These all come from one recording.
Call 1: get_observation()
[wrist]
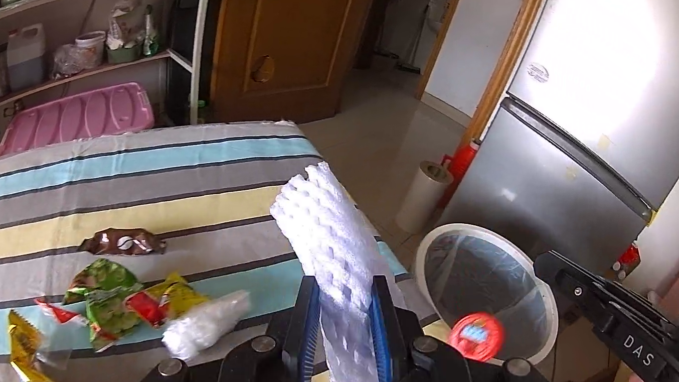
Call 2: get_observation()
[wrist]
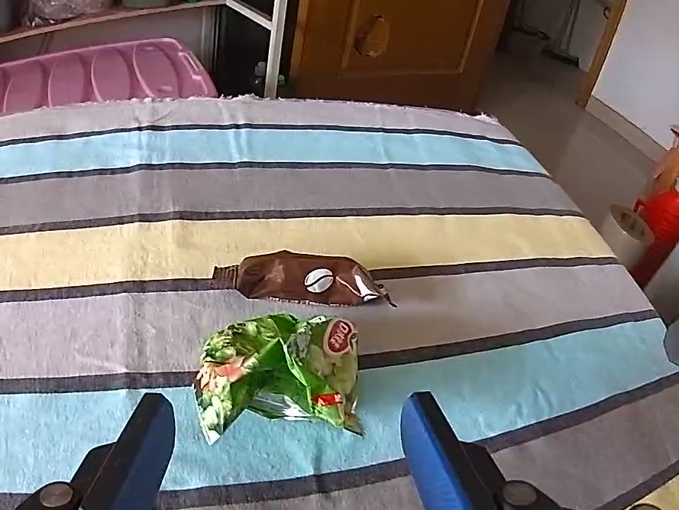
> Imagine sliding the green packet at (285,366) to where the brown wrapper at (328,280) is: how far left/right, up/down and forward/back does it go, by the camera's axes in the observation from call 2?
19 mm to the right, 29 mm up, 62 mm forward
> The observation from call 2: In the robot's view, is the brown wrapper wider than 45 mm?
no
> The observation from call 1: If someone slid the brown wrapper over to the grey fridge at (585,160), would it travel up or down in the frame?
up
